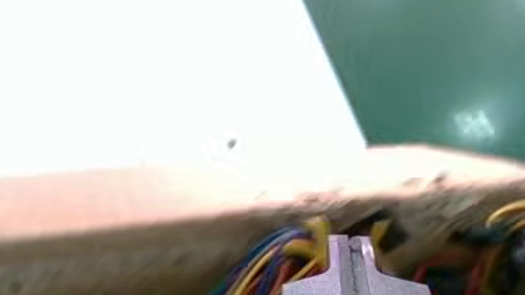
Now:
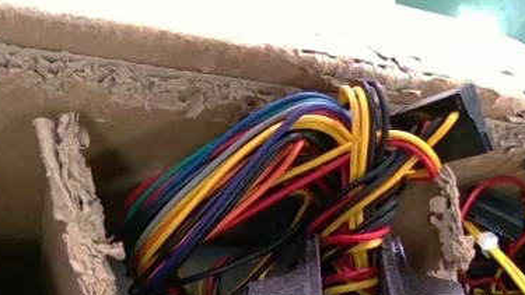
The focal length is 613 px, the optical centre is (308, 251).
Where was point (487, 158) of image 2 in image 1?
[418, 244]
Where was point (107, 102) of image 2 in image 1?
[129, 278]
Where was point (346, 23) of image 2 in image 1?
[284, 180]
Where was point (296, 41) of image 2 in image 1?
[245, 205]
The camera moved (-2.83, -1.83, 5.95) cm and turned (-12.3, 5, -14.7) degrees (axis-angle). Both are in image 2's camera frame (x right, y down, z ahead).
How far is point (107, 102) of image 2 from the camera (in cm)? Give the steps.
Match in image 1: (129, 278)
Lens distortion: small
With the camera's turn undone = (129, 278) rotated by (12.3, -5, 14.7) degrees = (81, 89)
Shift in x = 81 - 107 = -26 px
Pixels from centre = 81 - 308 = -227 px
Depth = (focal length × move right - pixels from centre × move ahead) / shift = (613 × (-2.83) - (-227) × 5.95) / (-26) = (-1734.79 - (-1350.65)) / (-26) = -384.14 / (-26) = 14.8 cm
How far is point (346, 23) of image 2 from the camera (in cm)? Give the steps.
Match in image 1: (284, 180)
Lens distortion: small
With the camera's turn undone = (284, 180) rotated by (12.3, -5, 14.7) degrees = (265, 30)
Shift in x = 265 - 346 = -81 px
Pixels from centre = 265 - 308 = -43 px
Depth = (focal length × move right - pixels from centre × move ahead) / shift = (613 × (-2.83) - (-43) × 5.95) / (-81) = (-1734.79 - (-255.85)) / (-81) = -1478.94 / (-81) = 18.3 cm
